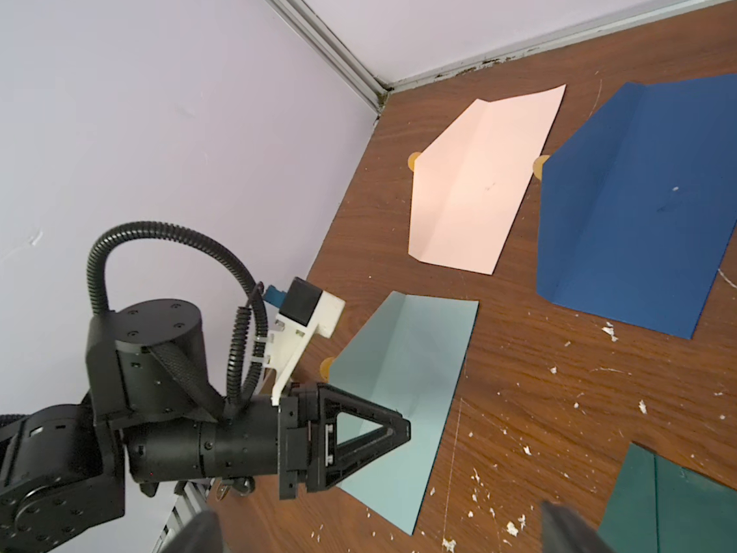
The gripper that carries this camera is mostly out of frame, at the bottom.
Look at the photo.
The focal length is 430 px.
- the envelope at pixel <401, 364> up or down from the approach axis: Down
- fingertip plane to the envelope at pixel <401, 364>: 36.5cm
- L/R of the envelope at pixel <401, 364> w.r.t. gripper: Right
